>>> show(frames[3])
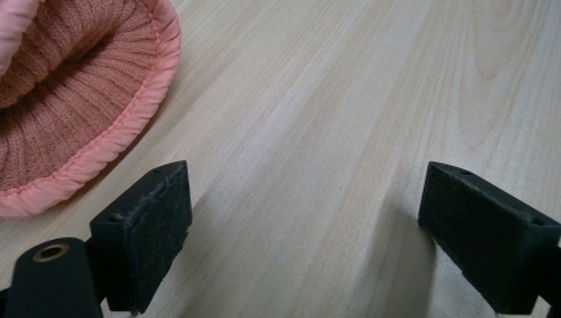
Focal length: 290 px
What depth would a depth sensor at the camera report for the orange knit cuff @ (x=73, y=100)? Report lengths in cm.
10.0
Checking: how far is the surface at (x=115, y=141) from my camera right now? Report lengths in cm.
10.9
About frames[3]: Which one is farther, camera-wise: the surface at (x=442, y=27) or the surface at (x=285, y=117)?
surface at (x=442, y=27)
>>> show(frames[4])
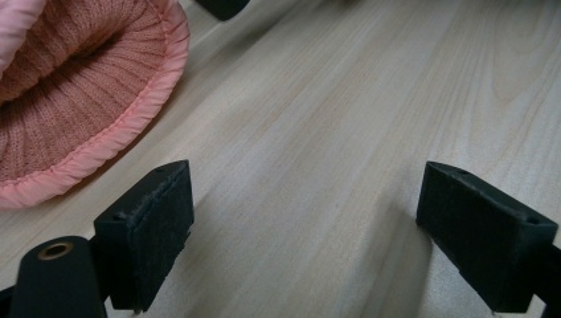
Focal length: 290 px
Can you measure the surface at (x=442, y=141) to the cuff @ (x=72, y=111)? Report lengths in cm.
14.4
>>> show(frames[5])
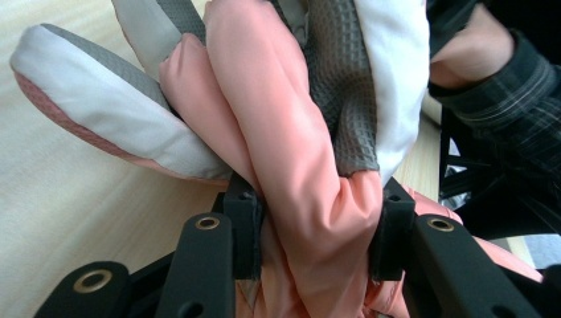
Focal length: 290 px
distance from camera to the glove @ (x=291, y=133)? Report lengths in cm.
7.0
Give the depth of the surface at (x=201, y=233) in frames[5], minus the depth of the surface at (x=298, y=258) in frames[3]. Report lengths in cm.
-3.3
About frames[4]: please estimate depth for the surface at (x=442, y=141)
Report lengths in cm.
12.1
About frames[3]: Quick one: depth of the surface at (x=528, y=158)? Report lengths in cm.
11.7
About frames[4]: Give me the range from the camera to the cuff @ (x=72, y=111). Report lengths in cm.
10.0
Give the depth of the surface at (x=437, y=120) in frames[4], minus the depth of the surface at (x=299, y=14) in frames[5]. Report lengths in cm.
4.8
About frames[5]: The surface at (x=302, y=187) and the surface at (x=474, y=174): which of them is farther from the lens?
surface at (x=474, y=174)
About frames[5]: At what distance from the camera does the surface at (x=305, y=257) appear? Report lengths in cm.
7.5
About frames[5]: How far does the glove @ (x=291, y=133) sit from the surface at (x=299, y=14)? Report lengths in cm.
3.3
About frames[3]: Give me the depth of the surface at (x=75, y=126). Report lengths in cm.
10.1
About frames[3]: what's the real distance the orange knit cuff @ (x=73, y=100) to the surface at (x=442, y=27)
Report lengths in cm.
17.5
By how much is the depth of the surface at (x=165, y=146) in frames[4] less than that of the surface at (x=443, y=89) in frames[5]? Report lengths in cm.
11.3
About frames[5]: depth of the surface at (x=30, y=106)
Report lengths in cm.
12.9
